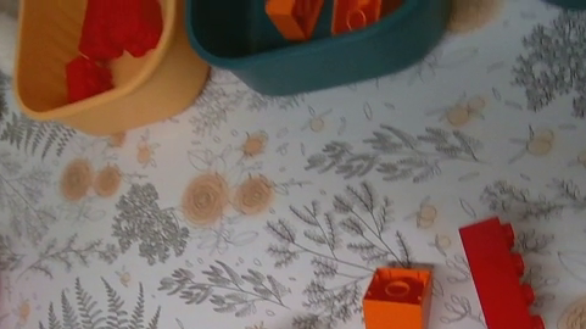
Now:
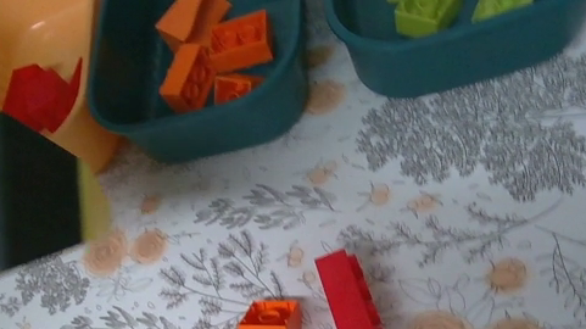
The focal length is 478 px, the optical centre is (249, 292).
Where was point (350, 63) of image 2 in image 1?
out of view
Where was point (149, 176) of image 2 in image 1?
[251, 112]
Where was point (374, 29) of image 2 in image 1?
out of view
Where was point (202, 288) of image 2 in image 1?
[315, 246]
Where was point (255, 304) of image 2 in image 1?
[378, 271]
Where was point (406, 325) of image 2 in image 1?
[563, 308]
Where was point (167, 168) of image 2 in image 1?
[272, 103]
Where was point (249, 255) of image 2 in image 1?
[370, 211]
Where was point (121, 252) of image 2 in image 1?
[222, 200]
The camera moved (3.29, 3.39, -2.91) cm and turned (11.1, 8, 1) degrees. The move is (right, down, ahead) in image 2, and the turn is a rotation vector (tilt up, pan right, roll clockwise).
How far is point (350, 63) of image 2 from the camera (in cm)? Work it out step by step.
In image 1: out of view, so can't triangulate
Estimated depth ≈ 35.7 cm
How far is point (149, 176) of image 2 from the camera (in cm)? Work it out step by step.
In image 1: (251, 112)
Lens distortion: small
Without the rotation = (251, 112) rotated by (-11.1, -8, -1) degrees = (183, 211)
Disparity in y = 211 - 176 = 35 px
Pixels from centre = 211 - 292 = -81 px
Depth = (focal length · move down - pixels from centre · move ahead) / disparity = (478 · 3.39 - (-81) · (-2.91)) / 35 = (1620.42 - 235.71) / 35 = 1384.71 / 35 = 39.6 cm
